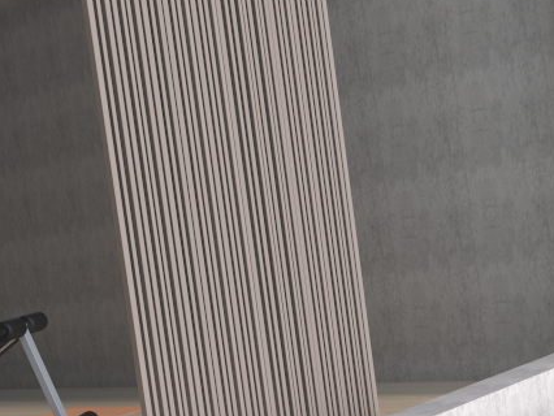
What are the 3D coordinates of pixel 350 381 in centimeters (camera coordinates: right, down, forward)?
(25, 59, 391)

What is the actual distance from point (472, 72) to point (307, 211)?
254cm

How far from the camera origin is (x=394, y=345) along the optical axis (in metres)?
6.49

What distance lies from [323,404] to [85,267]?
4549 mm

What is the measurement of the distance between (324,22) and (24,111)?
4.75 meters

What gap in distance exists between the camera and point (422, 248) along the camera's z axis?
6342 mm

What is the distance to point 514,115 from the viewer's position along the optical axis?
5.96 metres

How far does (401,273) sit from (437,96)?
98 cm

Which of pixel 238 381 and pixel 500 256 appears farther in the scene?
pixel 500 256

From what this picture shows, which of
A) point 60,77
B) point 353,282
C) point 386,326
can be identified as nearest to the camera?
point 353,282

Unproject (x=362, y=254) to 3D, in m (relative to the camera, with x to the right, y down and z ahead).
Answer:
(0.48, 0.26, 6.59)

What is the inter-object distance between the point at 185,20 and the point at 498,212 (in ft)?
9.80

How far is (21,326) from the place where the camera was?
455 centimetres

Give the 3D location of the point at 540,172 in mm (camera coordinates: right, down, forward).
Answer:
(1309, -171, 5889)

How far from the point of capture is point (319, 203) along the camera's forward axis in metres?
3.87

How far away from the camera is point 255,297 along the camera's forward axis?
11.7ft

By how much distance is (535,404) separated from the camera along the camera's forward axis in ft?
14.6

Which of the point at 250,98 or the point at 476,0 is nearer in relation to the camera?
the point at 250,98

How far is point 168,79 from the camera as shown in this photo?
3379 millimetres

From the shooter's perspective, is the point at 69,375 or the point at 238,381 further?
the point at 69,375

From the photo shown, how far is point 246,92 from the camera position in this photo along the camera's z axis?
364 centimetres

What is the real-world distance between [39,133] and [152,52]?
5094mm

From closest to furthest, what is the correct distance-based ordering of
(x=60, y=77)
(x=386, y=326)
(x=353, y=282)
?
(x=353, y=282), (x=386, y=326), (x=60, y=77)
